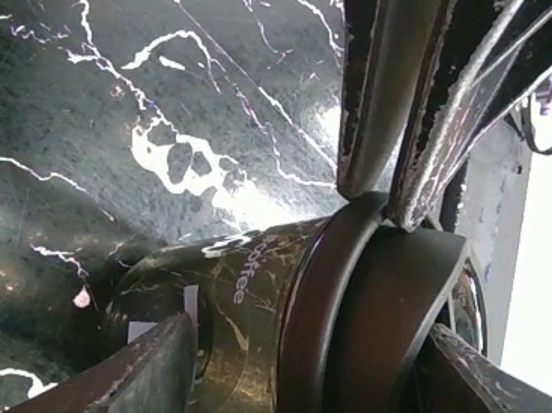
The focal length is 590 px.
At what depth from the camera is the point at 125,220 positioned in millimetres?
203

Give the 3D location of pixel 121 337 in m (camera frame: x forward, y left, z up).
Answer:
(0.183, 0.048, -0.041)

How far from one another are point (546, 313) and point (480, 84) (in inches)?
19.97

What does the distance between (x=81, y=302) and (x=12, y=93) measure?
2.58 inches

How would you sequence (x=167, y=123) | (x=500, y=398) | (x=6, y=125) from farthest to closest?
(x=167, y=123)
(x=6, y=125)
(x=500, y=398)

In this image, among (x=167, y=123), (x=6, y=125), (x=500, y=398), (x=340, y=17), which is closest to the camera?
(x=500, y=398)

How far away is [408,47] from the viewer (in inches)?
4.84

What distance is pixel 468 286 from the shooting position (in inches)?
5.82

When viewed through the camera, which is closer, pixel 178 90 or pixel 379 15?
pixel 379 15

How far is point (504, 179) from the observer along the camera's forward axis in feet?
1.534

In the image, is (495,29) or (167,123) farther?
(167,123)

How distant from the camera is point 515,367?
0.480 m

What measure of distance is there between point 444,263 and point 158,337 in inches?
2.50

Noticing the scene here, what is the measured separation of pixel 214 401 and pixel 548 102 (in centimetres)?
53.5

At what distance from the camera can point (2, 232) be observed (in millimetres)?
172

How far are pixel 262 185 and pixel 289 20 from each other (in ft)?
0.262

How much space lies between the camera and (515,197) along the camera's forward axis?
48.8 centimetres

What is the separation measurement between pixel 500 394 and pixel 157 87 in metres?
0.166

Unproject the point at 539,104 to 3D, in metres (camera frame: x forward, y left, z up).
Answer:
(0.549, -0.250, 0.097)

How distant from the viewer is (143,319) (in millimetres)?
174

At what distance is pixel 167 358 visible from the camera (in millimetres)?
117

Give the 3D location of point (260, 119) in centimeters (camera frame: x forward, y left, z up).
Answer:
(25.8, 0.6, 3.7)

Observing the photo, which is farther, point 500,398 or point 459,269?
point 459,269
